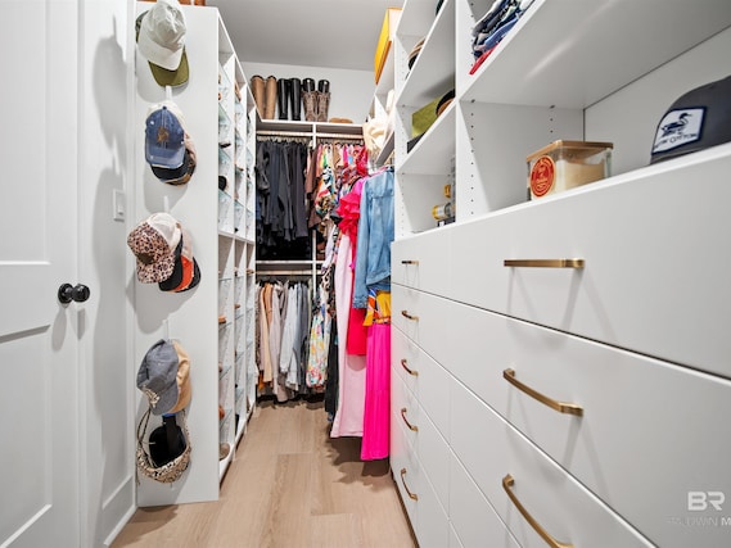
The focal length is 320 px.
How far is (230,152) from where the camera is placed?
1.64 metres

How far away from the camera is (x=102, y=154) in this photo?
1.15 m

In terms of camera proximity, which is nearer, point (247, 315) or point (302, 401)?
point (247, 315)

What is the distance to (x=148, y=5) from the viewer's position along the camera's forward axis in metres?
1.31

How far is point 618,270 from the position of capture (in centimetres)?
36

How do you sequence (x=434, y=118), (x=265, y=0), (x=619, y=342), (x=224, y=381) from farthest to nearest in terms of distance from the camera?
(x=265, y=0) → (x=224, y=381) → (x=434, y=118) → (x=619, y=342)

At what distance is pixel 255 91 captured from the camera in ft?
8.21

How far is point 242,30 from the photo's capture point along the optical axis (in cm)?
226

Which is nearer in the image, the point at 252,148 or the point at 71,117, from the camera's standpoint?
the point at 71,117

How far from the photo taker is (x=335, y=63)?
2678 millimetres

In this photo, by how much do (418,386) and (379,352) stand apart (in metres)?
0.42

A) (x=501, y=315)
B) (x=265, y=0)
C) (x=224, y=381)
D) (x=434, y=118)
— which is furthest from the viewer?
(x=265, y=0)

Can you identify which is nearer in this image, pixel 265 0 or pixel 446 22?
pixel 446 22

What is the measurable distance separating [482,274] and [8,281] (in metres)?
1.17

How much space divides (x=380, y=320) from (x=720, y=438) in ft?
4.13

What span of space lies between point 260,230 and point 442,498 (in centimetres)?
205

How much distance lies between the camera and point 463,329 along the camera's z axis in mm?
749

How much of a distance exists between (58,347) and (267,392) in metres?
1.67

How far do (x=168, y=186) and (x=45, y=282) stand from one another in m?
0.57

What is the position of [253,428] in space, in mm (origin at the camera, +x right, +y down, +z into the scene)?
(-727, 1004, 2047)

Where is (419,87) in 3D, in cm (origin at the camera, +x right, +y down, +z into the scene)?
(23, -78, 133)

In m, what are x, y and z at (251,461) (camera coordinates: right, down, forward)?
(-0.61, 1.00, 1.68)

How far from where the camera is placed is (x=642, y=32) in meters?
0.59
